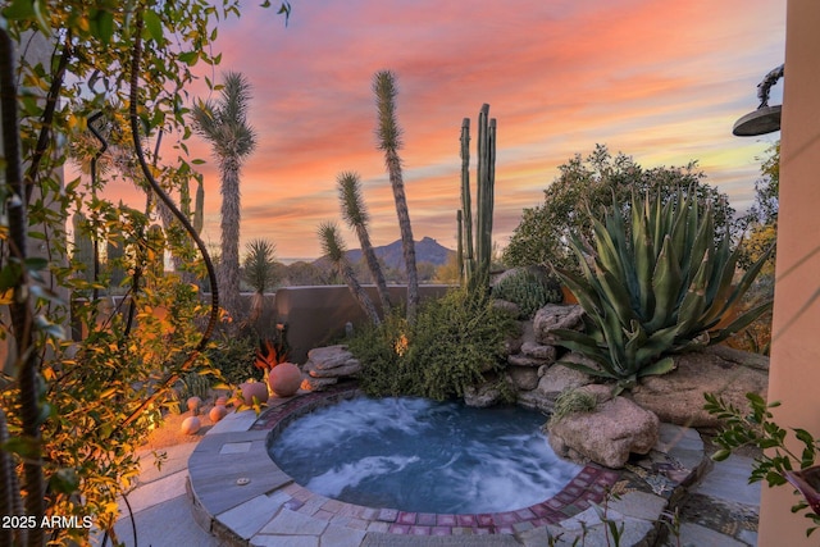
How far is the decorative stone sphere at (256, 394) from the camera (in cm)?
485.5
